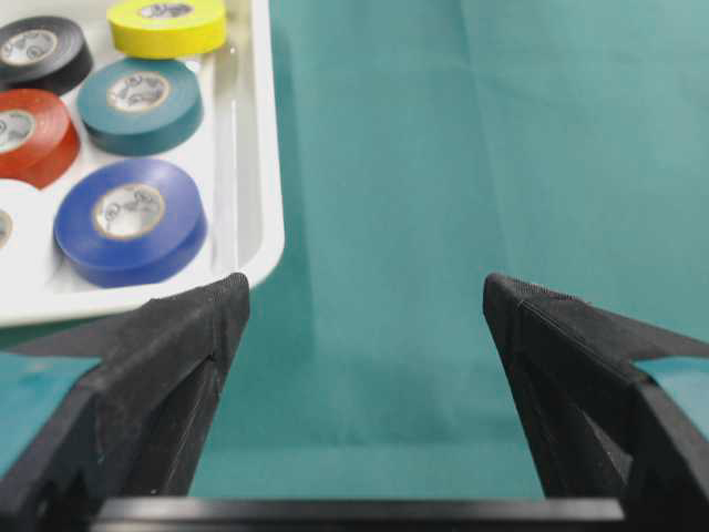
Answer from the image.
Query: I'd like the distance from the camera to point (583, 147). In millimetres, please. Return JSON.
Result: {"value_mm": 412}
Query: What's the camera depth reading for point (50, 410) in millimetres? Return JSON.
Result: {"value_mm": 91}
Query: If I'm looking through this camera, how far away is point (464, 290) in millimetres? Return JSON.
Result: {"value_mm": 353}
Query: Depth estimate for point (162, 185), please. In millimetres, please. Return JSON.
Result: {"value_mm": 378}
